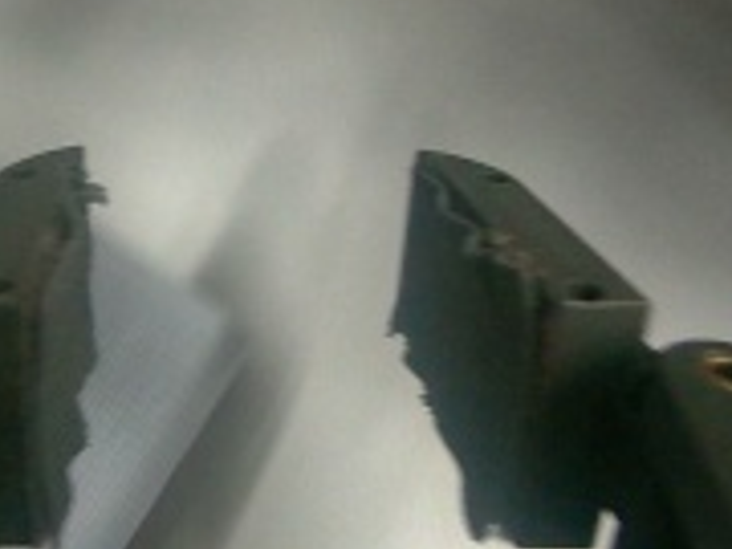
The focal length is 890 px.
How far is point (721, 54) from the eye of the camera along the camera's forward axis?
20.0 centimetres

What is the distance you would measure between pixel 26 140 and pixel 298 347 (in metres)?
0.056

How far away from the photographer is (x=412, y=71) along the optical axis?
0.171 meters

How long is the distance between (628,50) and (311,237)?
84 mm

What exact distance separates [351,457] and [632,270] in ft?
0.212

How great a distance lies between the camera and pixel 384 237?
15.6 centimetres

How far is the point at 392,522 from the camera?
0.140 metres

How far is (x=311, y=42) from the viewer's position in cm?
16.5

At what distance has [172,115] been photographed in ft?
0.489

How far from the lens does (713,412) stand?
0.074m

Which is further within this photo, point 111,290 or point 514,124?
point 514,124

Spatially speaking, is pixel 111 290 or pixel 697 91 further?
pixel 697 91

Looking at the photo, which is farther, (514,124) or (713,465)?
(514,124)

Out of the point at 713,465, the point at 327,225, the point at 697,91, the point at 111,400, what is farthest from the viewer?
the point at 697,91

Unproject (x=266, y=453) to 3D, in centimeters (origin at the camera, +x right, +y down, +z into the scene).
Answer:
(-1.5, 2.7, 13.6)

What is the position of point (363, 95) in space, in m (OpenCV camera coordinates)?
(-0.001, -0.033, 0.165)

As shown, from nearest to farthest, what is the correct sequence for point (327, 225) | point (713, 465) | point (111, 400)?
point (713, 465)
point (111, 400)
point (327, 225)

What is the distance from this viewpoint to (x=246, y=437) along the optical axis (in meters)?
0.136

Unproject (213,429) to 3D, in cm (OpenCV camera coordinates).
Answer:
(-2.3, 2.3, 13.4)

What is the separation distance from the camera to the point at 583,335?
0.255 ft

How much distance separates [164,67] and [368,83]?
1.51 inches

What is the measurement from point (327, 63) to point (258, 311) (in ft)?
0.168

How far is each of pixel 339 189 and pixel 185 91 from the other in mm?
32
